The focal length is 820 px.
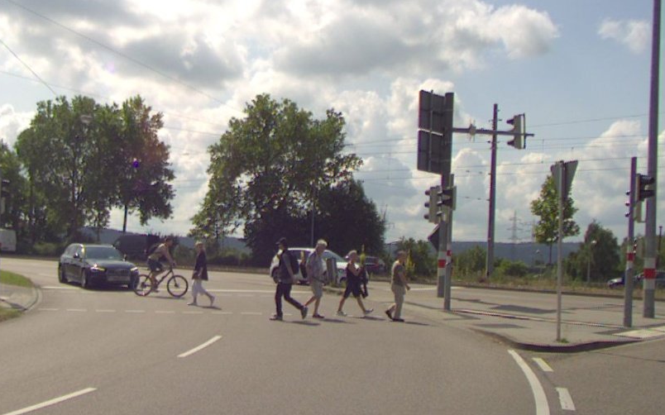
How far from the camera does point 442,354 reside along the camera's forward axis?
12.6m

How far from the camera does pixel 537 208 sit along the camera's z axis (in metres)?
61.2

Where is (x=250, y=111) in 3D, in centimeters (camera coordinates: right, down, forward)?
(-710, -794, 7084)

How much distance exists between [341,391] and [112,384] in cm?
250

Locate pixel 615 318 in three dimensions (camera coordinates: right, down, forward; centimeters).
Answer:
(618, 244, 2009)

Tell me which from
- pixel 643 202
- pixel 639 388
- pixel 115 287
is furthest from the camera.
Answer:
pixel 115 287

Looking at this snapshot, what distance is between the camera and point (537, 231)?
61.5 metres

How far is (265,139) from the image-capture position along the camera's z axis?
226 ft

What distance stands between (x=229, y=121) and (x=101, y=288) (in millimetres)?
48493

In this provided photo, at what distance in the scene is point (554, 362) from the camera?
481 inches

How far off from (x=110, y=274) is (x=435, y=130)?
11.2m

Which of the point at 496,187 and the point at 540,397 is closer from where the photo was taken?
the point at 540,397

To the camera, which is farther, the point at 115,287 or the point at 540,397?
the point at 115,287

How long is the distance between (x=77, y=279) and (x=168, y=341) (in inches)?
674

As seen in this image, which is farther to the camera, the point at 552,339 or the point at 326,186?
the point at 326,186

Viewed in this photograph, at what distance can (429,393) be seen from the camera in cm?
913

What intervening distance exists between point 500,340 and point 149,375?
742 cm

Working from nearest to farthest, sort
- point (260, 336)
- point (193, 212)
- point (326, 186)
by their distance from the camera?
point (260, 336) < point (326, 186) < point (193, 212)

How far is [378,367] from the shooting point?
1097 cm

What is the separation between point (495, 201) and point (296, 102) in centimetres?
1788

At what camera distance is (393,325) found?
671 inches

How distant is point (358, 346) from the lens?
13.2 meters

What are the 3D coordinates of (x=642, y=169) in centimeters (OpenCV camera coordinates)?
(720, -82, 2176)
